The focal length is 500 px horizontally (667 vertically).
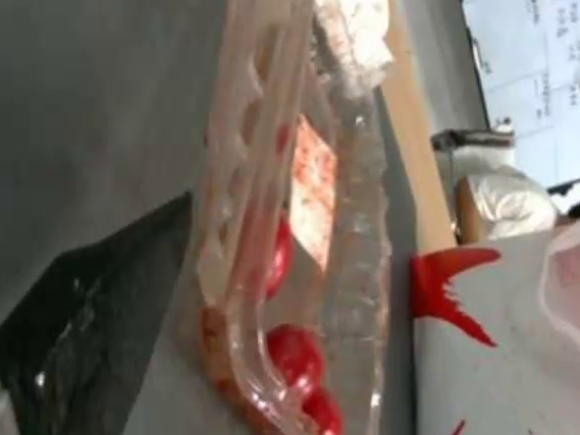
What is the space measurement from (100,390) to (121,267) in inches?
0.64

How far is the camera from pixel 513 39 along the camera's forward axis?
8.582 ft

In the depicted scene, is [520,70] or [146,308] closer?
[146,308]

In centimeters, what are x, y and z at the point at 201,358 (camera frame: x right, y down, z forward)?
(-2.8, 3.4, 16.3)

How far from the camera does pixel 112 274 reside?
90 millimetres

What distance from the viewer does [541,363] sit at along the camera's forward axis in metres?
0.309

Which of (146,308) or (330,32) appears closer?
(146,308)

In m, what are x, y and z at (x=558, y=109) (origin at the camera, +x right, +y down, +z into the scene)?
(1.538, -0.471, 2.672)

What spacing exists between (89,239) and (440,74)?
307.5 cm

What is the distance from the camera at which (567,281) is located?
0.970 ft

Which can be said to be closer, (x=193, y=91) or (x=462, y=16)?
(x=193, y=91)

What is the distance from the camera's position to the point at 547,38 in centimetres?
251.8

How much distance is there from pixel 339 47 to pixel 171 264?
21.6cm

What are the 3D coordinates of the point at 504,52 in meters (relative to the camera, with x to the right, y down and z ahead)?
(1.207, -0.705, 2.666)

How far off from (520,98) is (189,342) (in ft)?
9.852

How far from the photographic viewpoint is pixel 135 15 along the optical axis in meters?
0.163

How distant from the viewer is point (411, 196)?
0.527 metres

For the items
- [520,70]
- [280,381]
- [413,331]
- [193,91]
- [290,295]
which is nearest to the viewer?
[280,381]

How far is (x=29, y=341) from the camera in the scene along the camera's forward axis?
0.076 m

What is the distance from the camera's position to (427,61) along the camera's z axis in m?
2.946

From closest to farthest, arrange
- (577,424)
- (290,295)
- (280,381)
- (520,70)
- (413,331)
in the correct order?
(280,381) → (290,295) → (577,424) → (413,331) → (520,70)

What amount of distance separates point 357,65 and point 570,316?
177 millimetres

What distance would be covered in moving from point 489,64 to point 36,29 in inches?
115.08
